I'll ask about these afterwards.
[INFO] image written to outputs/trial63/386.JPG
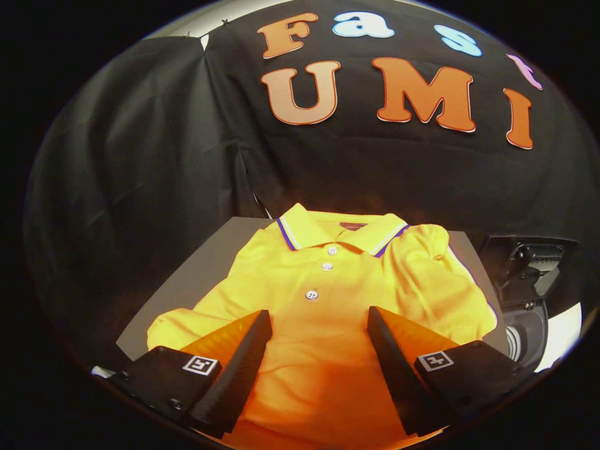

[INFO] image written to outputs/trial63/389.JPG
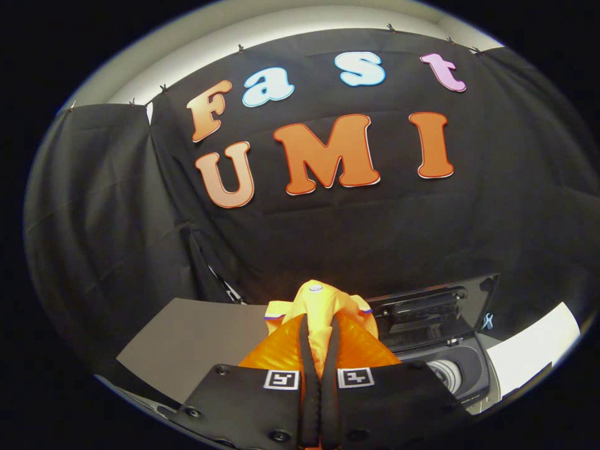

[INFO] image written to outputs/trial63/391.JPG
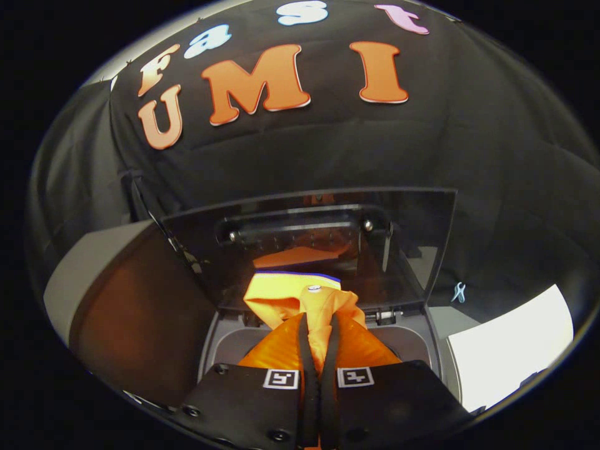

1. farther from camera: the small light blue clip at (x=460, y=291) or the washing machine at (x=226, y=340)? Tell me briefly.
The farther one is the small light blue clip.
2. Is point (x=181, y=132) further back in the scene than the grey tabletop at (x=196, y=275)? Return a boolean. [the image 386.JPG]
true
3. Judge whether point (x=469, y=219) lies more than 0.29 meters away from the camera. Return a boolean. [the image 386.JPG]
true
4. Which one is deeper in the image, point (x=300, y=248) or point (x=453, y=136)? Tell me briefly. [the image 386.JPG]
It's point (x=453, y=136).
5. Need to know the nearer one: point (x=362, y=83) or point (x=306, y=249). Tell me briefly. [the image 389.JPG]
I'd say point (x=362, y=83).
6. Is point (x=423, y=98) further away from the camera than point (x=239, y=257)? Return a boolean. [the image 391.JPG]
true
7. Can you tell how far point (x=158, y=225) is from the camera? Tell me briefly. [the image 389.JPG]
0.886 meters, roughly.
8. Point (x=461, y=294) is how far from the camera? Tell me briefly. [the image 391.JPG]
Somewhere near 0.827 meters.
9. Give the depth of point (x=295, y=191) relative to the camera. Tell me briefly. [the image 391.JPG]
0.753 meters.
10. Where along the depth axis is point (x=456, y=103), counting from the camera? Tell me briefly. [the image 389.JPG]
It's 0.492 meters away.
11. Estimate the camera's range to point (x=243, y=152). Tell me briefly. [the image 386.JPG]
Approximately 0.925 meters.
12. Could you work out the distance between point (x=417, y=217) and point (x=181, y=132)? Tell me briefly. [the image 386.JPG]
approx 1.076 meters
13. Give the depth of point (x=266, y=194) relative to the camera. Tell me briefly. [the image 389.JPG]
Maybe 0.879 meters.
